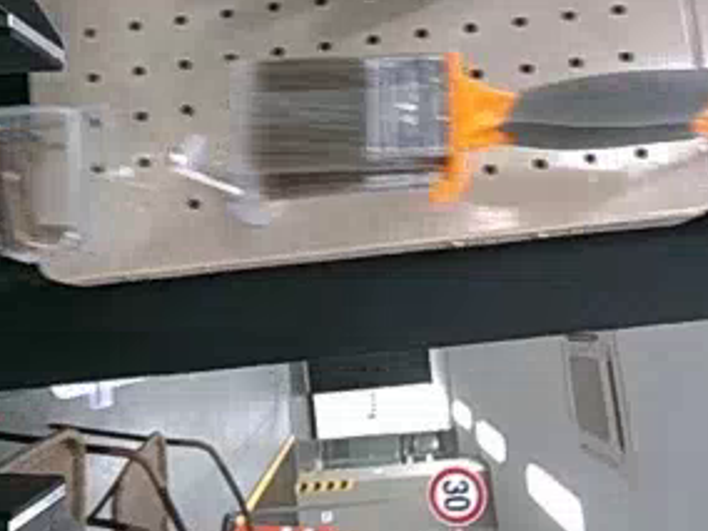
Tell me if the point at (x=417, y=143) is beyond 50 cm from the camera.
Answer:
no
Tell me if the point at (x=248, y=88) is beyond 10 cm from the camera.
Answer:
yes
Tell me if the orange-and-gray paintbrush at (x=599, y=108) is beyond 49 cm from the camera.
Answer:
no
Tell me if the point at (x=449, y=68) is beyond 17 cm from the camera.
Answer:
yes
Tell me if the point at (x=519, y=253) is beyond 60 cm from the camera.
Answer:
no
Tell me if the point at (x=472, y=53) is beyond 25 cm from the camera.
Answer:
yes
